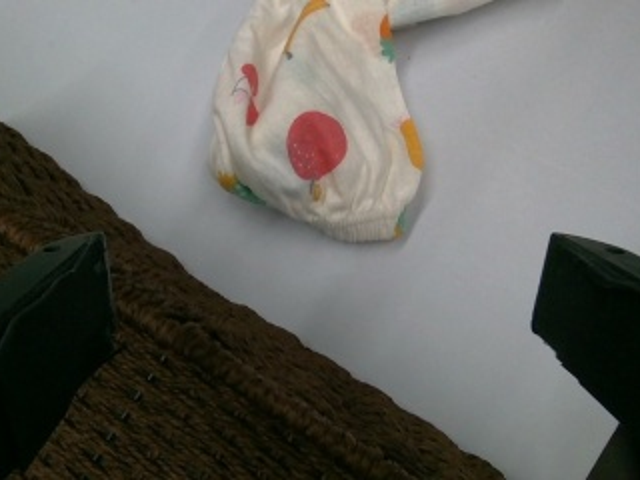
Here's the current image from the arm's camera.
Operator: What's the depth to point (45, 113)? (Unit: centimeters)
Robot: 26.3 cm.
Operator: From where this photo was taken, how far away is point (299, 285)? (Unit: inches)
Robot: 9.0 in.
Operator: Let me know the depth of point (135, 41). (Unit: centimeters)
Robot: 26.7 cm.
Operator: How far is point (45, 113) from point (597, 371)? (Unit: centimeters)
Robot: 30.7 cm.
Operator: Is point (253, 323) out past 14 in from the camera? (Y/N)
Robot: N.
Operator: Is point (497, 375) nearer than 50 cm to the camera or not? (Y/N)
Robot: Y.
